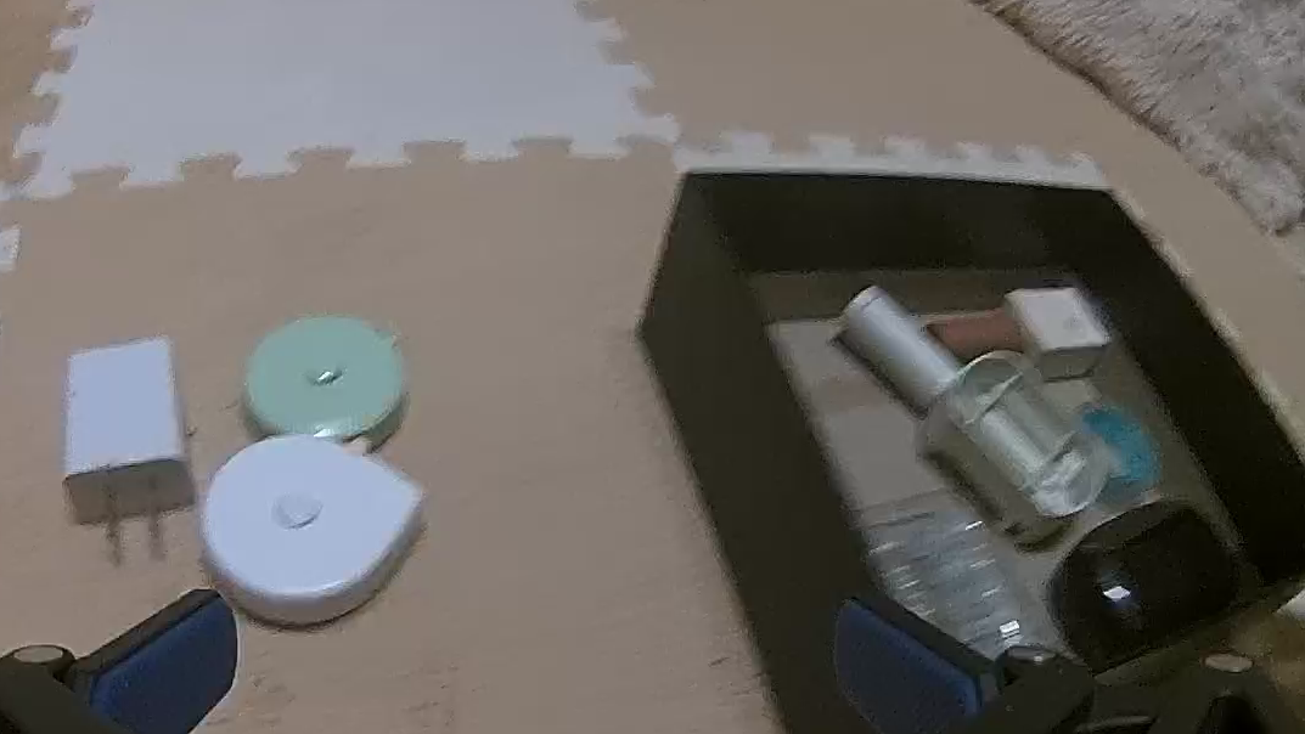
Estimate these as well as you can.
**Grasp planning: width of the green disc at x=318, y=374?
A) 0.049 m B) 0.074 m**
A

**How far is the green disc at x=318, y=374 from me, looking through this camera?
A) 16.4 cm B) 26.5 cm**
B

